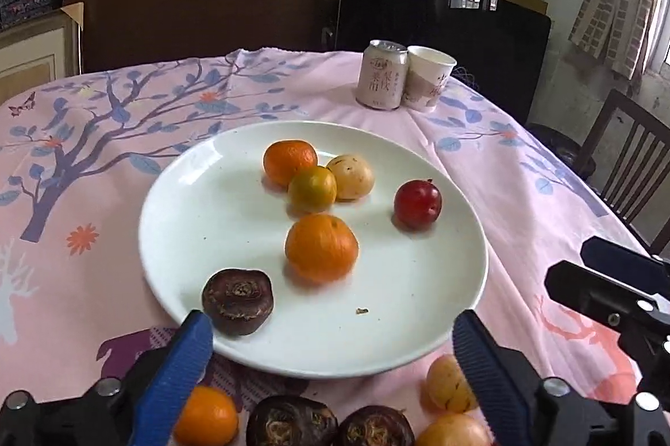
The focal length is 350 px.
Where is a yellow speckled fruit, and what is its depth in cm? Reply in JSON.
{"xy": [351, 177], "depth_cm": 28.9}
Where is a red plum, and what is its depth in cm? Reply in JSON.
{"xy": [418, 205], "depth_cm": 27.3}
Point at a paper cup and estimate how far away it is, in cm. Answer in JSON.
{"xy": [430, 76], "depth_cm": 44.8}
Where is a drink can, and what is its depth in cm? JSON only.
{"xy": [383, 76], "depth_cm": 44.2}
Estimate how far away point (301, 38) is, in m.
1.093
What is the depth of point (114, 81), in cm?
45.8
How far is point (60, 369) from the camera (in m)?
0.161
